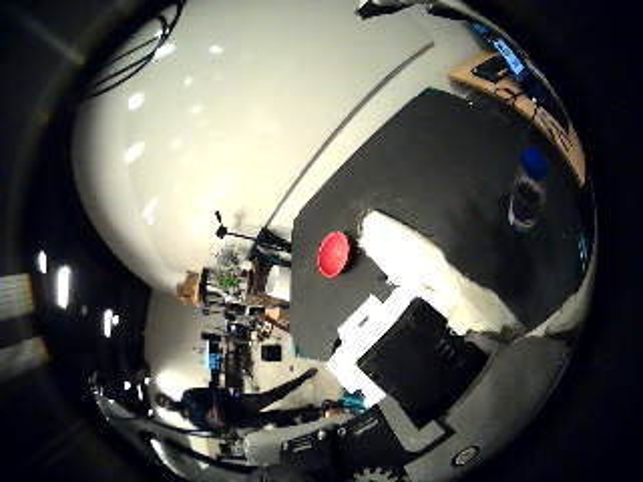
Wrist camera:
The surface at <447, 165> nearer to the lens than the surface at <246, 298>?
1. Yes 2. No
1.
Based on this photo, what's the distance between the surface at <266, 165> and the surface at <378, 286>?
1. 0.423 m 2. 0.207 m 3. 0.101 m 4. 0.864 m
4.
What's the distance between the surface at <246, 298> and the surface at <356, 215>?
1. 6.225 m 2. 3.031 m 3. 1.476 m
3.
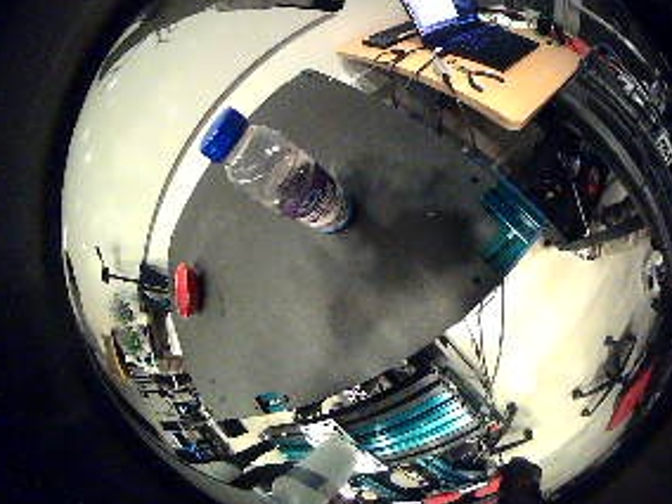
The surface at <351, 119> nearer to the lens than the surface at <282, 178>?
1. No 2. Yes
1.
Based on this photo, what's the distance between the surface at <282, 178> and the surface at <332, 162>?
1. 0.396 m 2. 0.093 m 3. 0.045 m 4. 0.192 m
4.
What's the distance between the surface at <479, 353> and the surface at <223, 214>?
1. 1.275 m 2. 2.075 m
1.
